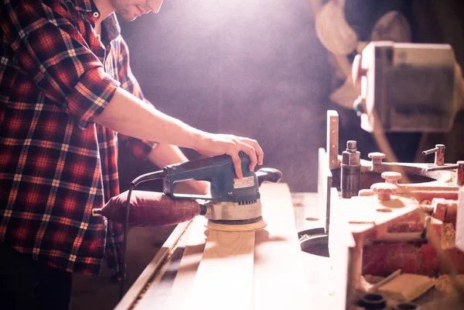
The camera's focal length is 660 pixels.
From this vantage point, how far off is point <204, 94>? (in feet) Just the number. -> 7.8
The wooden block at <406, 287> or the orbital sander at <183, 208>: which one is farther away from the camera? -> orbital sander
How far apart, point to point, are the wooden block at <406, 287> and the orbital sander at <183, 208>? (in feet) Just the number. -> 1.9
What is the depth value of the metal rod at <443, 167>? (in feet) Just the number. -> 5.5
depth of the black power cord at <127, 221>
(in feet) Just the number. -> 5.1
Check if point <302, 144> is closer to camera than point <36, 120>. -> Nope
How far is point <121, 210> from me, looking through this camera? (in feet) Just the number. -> 5.1
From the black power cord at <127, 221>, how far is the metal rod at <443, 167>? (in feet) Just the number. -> 2.6
